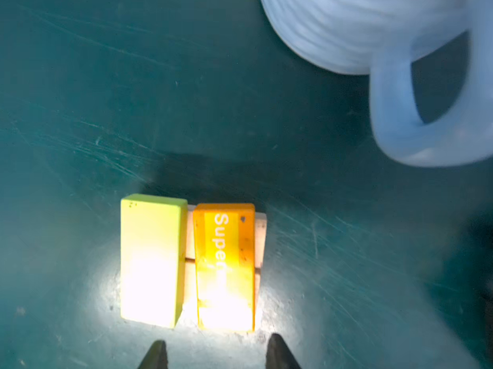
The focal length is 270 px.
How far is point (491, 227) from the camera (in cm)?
13.1
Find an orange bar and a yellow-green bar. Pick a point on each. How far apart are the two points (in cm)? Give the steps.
Orange bar: at (223, 222), depth ≈ 12.2 cm
Yellow-green bar: at (152, 217), depth ≈ 12.7 cm
Difference across the image ≈ 3.4 cm
Depth difference = 12.7 − 12.2 = 0.5 cm
Distance = √(difference across the image² + depth difference²) = √(3.4² + 0.5²) = 3.4 cm
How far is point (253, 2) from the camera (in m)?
0.130
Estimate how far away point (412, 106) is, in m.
0.105
